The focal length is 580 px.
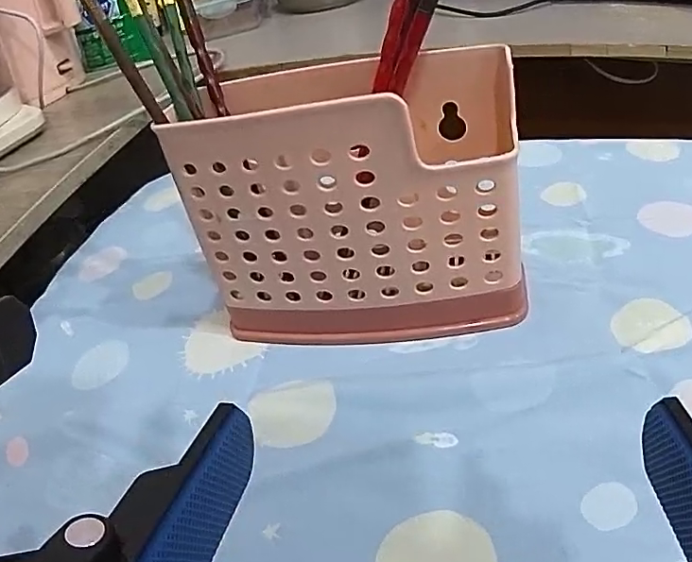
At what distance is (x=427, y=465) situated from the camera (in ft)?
0.87

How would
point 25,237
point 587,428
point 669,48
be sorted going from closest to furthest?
point 587,428
point 25,237
point 669,48

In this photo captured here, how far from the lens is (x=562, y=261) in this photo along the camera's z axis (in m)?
0.36

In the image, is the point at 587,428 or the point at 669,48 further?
the point at 669,48

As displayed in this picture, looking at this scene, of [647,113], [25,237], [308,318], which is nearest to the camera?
[308,318]

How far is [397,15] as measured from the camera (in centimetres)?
23.6

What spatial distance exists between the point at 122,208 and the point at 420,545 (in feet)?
1.49

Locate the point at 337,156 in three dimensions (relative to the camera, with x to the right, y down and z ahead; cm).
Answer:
(-0.5, -5.9, 27.4)

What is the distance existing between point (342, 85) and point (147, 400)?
0.717 feet

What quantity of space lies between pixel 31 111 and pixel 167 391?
19.06 inches

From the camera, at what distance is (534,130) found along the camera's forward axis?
772 millimetres

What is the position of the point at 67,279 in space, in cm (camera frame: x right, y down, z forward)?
(-24.6, 0.0, 47.4)

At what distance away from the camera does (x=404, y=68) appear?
0.25 meters

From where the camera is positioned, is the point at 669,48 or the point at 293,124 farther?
the point at 669,48

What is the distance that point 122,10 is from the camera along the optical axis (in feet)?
2.54

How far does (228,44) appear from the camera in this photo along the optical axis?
84.4 cm

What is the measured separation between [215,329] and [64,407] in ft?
0.39

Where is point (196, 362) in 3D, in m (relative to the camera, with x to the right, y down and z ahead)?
(-0.095, 0.051, 0.360)

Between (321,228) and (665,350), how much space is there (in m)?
0.19

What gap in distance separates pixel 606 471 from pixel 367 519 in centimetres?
11.1

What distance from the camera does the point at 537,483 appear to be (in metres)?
0.24

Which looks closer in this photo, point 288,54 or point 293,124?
point 293,124

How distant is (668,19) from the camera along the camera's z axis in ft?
2.11
